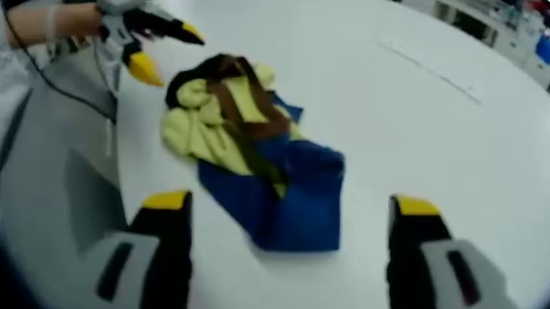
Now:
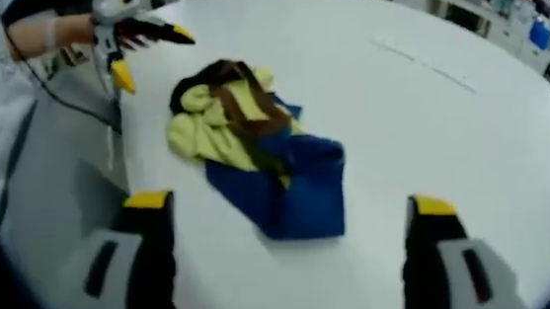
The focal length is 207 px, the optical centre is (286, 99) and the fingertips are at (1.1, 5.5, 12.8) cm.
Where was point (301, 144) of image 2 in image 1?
[300, 151]
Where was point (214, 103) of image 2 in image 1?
[211, 99]
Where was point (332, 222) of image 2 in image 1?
[327, 236]
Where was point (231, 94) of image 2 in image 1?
[229, 91]
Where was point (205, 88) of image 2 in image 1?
[203, 83]
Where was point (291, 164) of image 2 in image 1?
[288, 171]
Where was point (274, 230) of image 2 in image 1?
[266, 240]
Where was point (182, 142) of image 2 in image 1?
[175, 139]
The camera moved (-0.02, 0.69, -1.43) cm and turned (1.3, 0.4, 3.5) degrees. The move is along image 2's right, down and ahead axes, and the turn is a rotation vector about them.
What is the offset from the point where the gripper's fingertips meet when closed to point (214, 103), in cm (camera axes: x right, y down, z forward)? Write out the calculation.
In image 1: (211, 99)
Lens distortion: small
Without the rotation = (211, 99) rotated by (-1.3, -0.4, -3.5) degrees = (210, 108)
Disparity in y = 108 - 103 = 5 px, too small to triangulate
Depth by eye ≈ 24.0 cm
Right of the camera ≈ -8.7 cm
Down from the camera ≈ 0.4 cm
Offset = (right, down, depth) - fingertips = (-8.7, 0.4, 24.0) - (1.1, 5.5, 12.8) = (-9.8, -5.1, 11.2) cm
Between the fingers? no
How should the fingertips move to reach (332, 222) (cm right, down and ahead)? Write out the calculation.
In image 1: (327, 236)
Lens distortion: too large to triangulate
Depth by eye ≈ 15.0 cm
Right of the camera ≈ 3.9 cm
Down from the camera ≈ 10.4 cm
Offset = (right, down, depth) - fingertips = (3.9, 10.4, 15.0) - (1.1, 5.5, 12.8) = (2.8, 4.9, 2.2) cm
Between the fingers? no
